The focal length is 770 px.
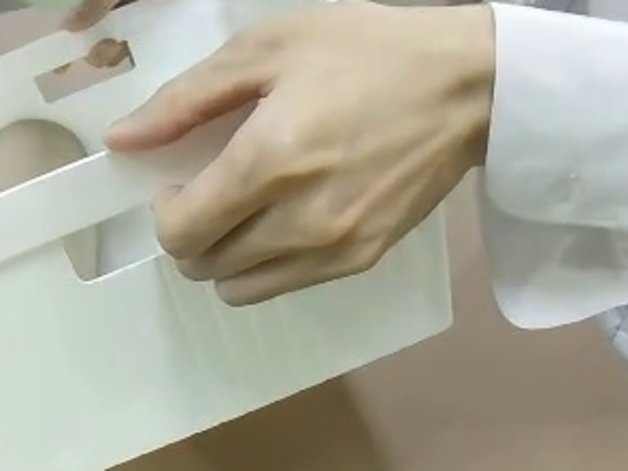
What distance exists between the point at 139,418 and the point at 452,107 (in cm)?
21.1

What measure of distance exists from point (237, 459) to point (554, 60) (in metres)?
0.379

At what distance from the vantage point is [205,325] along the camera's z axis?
1.128 feet

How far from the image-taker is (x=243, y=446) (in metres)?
0.541

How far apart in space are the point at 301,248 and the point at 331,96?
2.08 inches

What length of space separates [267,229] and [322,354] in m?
0.134

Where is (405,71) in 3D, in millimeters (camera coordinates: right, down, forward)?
(33, -57, 261)

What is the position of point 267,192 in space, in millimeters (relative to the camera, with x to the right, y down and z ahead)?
(-15, -14, 252)

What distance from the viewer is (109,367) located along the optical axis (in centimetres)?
33.6

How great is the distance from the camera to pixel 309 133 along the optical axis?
24.8 centimetres

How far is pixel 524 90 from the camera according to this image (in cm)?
26.3

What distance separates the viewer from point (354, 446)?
21.47 inches

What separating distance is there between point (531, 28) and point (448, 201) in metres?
0.476

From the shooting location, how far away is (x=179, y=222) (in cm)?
25.6

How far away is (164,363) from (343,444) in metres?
0.240

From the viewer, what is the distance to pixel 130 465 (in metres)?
0.524

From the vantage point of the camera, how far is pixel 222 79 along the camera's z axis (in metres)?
0.269

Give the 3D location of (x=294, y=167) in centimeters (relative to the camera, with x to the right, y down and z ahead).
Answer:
(-0.6, -2.2, 24.7)
